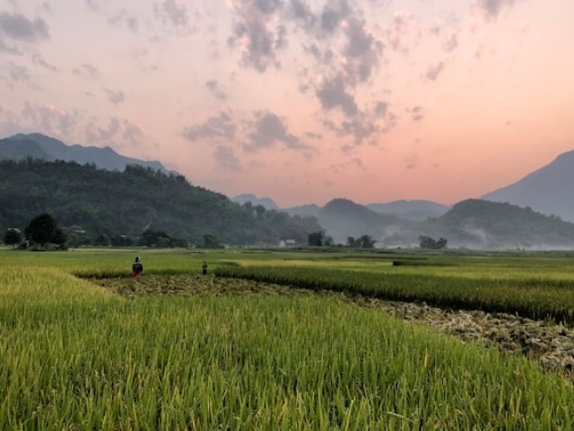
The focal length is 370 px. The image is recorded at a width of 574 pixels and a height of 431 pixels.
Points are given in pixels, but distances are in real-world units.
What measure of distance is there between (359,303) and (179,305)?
7887 millimetres

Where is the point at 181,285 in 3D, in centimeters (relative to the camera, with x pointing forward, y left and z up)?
(1831, 524, -352)

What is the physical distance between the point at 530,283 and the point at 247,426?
2077 cm

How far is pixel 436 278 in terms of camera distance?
66.8 feet

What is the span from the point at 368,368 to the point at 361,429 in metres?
1.79

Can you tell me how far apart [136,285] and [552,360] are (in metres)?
16.6

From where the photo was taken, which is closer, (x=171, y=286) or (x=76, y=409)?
(x=76, y=409)

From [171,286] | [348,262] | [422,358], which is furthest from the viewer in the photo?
[348,262]

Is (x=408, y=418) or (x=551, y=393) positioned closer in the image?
(x=408, y=418)

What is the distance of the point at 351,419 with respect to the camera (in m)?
3.00

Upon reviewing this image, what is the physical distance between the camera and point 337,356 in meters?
4.60

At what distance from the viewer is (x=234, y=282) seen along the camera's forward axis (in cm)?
2092

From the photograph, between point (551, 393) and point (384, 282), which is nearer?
point (551, 393)

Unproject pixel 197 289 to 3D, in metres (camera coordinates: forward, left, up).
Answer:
(17.01, 4.12, -3.43)

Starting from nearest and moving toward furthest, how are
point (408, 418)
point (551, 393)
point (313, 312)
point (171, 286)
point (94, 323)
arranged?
point (408, 418) < point (551, 393) < point (94, 323) < point (313, 312) < point (171, 286)

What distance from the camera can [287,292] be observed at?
693 inches

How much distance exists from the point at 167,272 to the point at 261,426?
78.5ft

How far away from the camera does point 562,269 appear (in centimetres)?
3049

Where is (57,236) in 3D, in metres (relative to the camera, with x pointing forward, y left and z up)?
(69.25, 43.56, -4.10)

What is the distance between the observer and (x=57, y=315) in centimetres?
714

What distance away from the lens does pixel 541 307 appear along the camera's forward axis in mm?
12289

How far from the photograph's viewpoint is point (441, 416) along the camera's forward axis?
3.12 meters

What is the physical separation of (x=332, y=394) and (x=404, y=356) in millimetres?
1558
